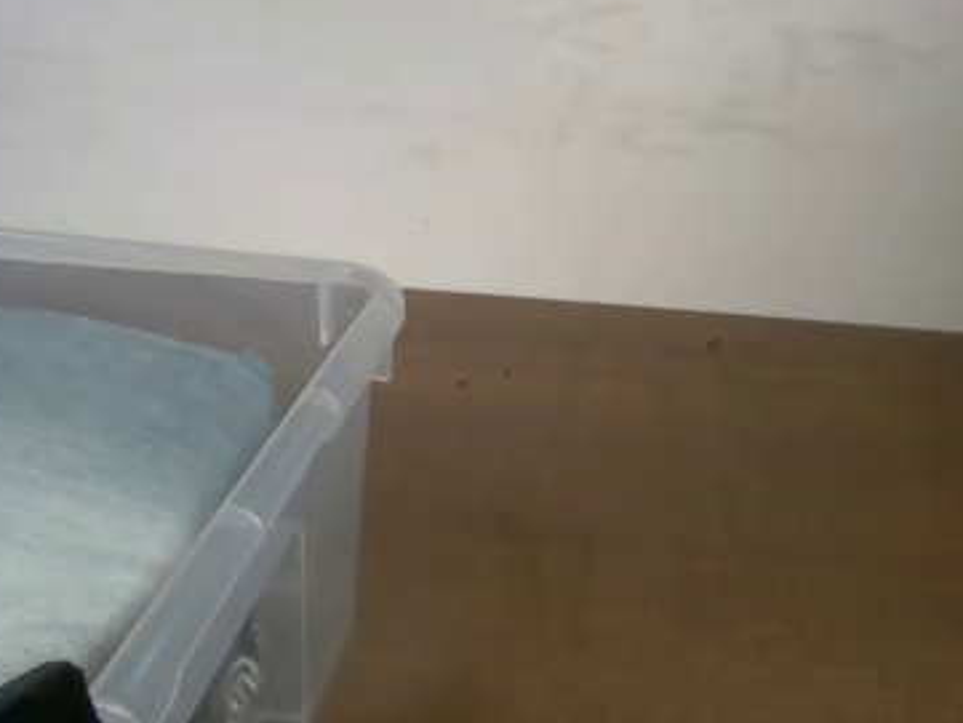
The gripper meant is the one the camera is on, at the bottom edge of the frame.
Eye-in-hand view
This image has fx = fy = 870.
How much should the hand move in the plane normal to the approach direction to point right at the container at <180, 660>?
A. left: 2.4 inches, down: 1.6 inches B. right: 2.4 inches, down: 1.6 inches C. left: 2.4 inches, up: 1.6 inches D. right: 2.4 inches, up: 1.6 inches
A
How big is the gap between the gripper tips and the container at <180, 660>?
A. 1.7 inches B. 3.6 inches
B
